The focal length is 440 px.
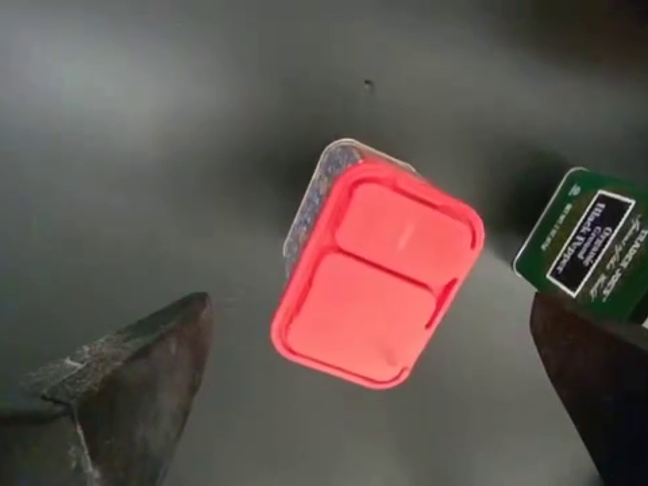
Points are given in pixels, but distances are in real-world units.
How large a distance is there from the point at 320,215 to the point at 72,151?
13.7 centimetres

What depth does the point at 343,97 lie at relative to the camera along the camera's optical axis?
0.186 meters

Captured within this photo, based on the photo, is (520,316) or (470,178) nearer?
(470,178)

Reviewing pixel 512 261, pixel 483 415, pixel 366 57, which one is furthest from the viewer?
pixel 483 415

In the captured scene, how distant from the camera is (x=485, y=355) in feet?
0.744

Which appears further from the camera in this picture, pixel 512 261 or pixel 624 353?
pixel 512 261

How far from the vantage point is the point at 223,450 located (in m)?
0.248

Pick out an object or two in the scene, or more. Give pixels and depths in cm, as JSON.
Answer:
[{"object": "green tin", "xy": [606, 242], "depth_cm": 16.1}]

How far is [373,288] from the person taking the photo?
121 mm

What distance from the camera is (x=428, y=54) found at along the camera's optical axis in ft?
0.592

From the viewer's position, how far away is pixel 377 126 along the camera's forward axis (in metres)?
0.190

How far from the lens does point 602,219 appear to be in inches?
6.60

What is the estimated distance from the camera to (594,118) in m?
0.188

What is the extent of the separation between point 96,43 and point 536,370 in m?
0.260

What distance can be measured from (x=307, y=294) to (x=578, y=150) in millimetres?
150

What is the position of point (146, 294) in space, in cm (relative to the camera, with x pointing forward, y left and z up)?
(21.6, 8.6, -2.5)

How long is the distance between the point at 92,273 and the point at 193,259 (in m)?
0.049

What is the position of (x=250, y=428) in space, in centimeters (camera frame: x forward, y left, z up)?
(24.2, 4.0, -10.2)
